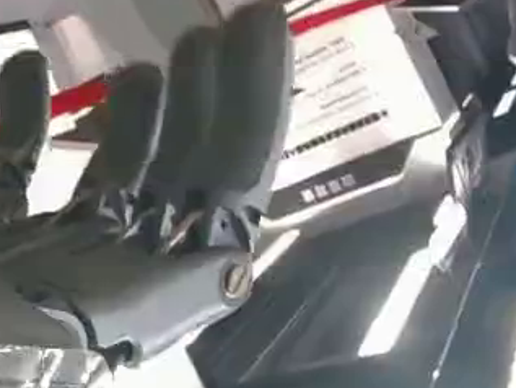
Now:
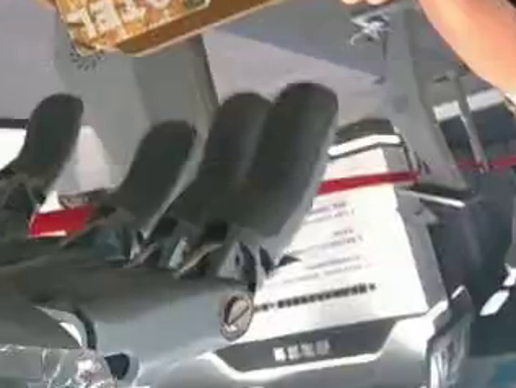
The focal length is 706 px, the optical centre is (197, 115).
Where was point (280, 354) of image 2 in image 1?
[309, 195]
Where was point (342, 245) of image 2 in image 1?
[348, 80]
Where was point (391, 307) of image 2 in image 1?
[406, 128]
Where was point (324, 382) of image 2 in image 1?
[355, 211]
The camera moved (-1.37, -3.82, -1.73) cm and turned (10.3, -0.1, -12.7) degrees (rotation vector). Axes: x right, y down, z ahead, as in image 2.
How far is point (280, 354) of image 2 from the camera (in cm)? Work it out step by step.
Match in image 1: (309, 195)
Lens distortion: small
Without the rotation = (309, 195) rotated by (-10.3, 0.1, 12.7) degrees = (279, 351)
Shift in y = 351 − 354 = -3 px, too small to triangulate
Depth ≈ 559.2 cm
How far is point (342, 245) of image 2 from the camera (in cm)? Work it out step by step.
Match in image 1: (348, 80)
Lens distortion: small
Without the rotation = (348, 80) rotated by (-10.3, 0.1, 12.7) degrees = (341, 241)
Shift in y = 241 − 245 = -4 px, too small to triangulate
Depth ≈ 555.5 cm
